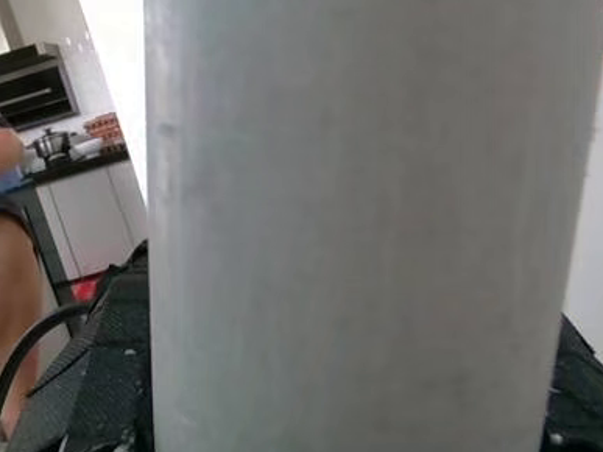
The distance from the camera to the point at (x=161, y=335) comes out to 6 cm.
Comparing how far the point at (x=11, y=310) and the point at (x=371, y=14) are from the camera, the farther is the point at (x=11, y=310).
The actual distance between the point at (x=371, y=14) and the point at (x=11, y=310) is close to 106 cm.
